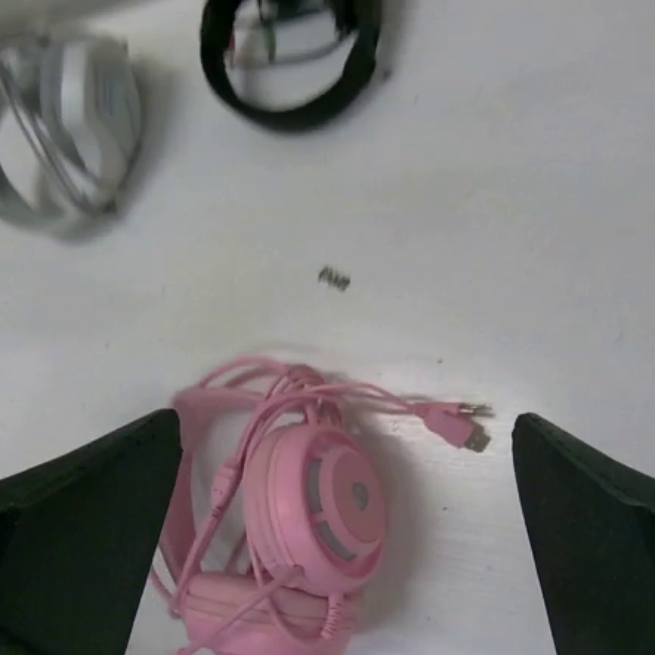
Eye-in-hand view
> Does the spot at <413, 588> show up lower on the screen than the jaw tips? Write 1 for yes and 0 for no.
1
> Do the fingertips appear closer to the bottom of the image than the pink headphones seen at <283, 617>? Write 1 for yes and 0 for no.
0
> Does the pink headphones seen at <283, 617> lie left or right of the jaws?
left
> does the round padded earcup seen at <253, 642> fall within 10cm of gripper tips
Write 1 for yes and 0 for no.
0
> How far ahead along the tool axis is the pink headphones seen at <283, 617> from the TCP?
0.9cm
